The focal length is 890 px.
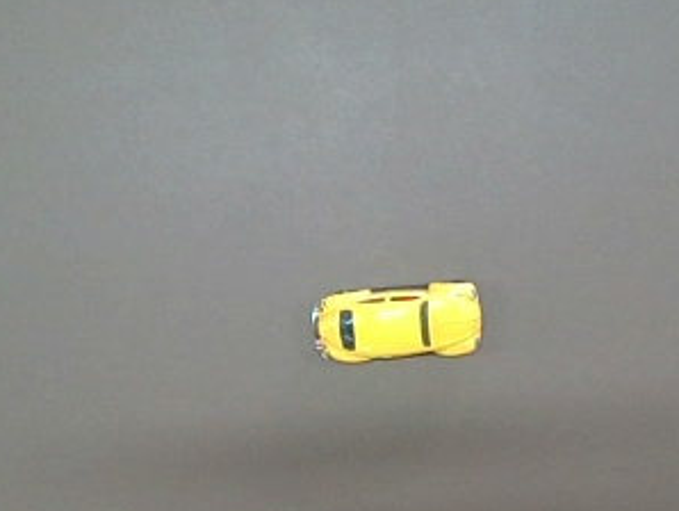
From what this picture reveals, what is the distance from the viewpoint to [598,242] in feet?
1.913

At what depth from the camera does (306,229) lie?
0.591 metres

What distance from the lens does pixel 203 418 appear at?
597 millimetres

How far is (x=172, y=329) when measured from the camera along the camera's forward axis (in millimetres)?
596

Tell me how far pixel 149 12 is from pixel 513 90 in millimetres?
240

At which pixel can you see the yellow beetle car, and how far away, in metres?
(397, 322), 0.556 metres

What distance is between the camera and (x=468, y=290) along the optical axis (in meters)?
0.568

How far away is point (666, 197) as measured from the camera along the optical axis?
22.85 inches

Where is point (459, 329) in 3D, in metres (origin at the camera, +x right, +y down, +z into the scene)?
(0.077, 0.048, 0.562)

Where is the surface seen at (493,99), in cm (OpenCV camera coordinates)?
(10.0, -10.1, 58.3)

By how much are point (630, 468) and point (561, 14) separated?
0.305 m

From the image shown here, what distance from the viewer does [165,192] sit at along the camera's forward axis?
1.948 ft

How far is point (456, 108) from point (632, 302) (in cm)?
17.4

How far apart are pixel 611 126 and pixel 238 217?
0.252 m

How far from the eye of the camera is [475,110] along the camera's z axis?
584 millimetres
